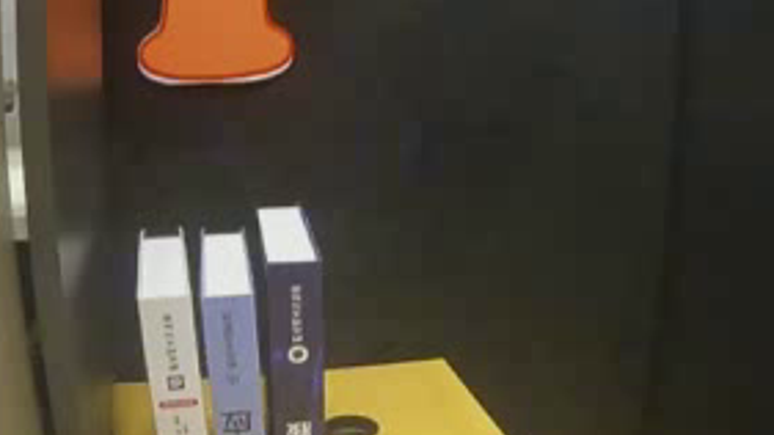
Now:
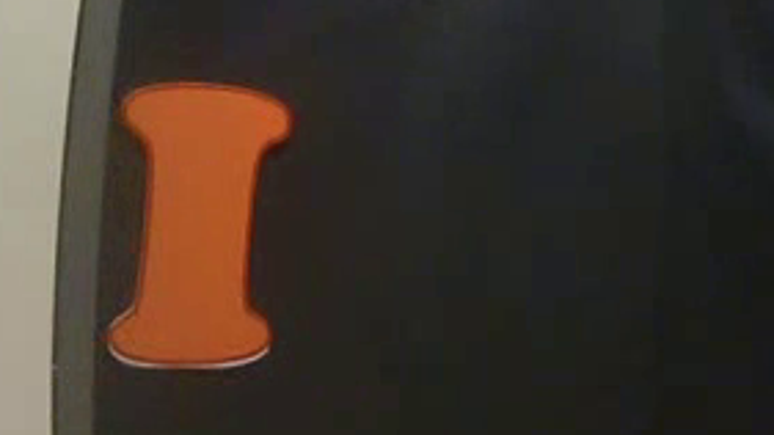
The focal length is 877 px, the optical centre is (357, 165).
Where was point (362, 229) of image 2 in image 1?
out of view
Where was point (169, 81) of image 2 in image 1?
out of view
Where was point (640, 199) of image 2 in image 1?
out of view
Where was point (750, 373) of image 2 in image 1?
[773, 98]
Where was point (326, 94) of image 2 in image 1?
out of view
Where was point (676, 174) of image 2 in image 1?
out of view
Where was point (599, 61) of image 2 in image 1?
out of view
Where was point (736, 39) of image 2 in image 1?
out of view
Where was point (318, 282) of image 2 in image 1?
out of view
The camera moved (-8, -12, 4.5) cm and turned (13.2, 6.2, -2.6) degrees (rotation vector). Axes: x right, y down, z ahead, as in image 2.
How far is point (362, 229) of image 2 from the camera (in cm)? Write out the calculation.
In image 1: out of view, so can't triangulate
Depth ≈ 89.3 cm
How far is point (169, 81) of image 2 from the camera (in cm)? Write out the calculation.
In image 1: out of view, so can't triangulate
Depth ≈ 83.7 cm
